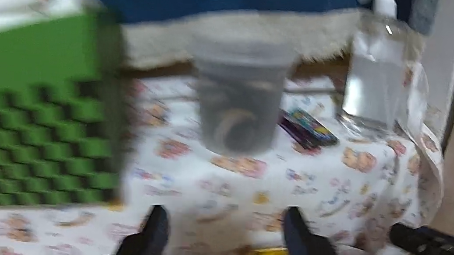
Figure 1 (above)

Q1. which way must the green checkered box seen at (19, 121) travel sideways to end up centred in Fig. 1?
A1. right

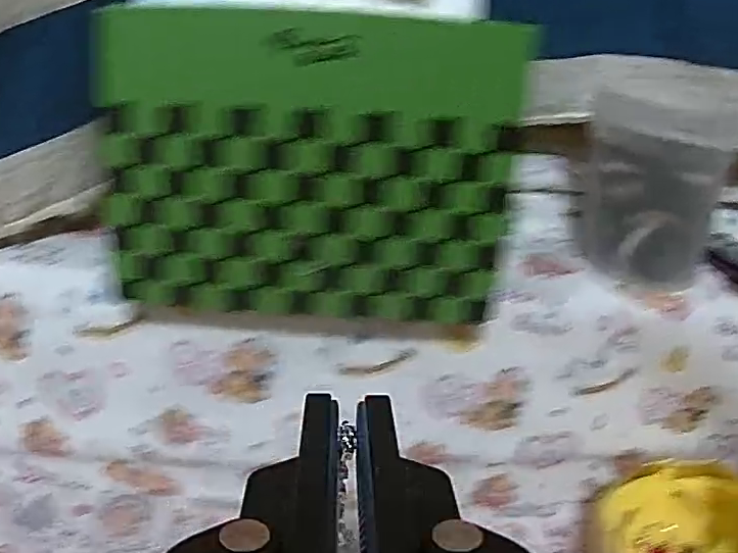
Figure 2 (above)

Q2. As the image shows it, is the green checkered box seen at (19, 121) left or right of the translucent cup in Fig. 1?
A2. left

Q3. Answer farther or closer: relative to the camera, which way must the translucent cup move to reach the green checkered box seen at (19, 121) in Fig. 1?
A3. closer

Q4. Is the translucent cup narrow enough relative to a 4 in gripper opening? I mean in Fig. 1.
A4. yes

